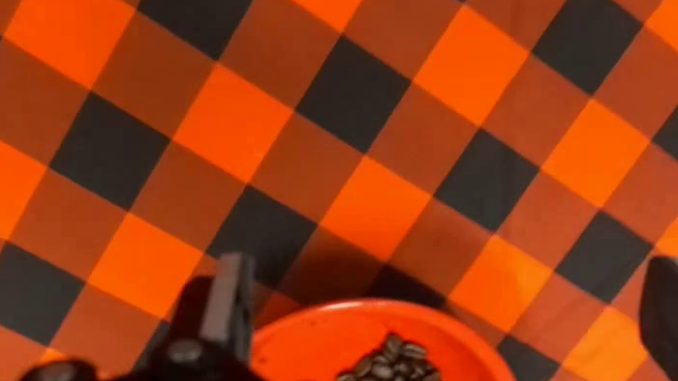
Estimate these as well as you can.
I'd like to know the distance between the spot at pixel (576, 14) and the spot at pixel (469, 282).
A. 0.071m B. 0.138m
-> B
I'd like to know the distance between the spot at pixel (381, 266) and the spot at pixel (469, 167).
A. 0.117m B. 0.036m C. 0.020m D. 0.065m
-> D
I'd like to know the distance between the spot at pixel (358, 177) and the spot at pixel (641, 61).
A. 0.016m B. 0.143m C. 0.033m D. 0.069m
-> B
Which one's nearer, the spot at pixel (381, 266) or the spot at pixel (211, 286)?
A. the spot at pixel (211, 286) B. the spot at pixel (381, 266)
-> A
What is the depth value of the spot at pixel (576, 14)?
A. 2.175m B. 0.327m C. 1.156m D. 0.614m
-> B
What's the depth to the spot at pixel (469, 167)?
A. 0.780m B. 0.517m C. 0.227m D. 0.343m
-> D
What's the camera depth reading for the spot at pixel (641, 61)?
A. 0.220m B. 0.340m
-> B
